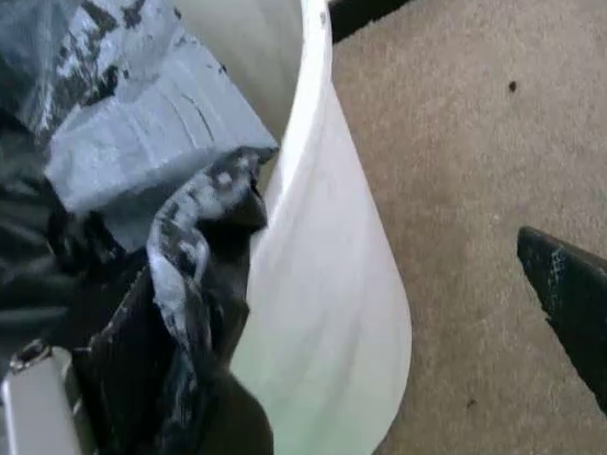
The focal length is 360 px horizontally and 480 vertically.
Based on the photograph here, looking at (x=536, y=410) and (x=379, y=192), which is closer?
(x=536, y=410)

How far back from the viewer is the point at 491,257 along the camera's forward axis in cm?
34.1

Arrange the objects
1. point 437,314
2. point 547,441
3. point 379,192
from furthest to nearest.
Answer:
point 379,192
point 437,314
point 547,441

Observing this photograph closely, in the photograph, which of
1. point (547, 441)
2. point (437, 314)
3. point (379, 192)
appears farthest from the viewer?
point (379, 192)

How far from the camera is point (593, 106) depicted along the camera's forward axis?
344 millimetres

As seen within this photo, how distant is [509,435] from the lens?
0.281m

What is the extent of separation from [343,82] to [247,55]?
28.1 centimetres

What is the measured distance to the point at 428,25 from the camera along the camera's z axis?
0.481 meters

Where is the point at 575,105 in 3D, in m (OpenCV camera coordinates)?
(0.282, -0.095, 0.353)

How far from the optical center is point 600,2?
0.372m

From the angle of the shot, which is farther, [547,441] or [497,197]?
[497,197]

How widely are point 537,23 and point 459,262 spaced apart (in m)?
0.243

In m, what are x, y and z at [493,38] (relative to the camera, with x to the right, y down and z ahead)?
(0.235, -0.175, 0.425)

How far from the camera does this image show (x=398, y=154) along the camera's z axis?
437 millimetres

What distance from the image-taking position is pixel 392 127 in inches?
17.96

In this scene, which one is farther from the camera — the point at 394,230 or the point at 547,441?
the point at 394,230

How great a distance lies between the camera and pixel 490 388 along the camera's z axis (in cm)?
30.1

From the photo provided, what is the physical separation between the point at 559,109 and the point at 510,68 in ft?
0.222

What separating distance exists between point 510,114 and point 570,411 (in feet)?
0.769

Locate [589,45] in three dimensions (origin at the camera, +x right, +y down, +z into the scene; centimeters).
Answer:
(30.9, -14.7, 36.5)

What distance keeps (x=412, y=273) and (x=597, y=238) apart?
165 millimetres

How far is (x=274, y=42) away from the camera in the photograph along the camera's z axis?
0.249 m

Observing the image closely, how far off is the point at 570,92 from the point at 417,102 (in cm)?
16.3
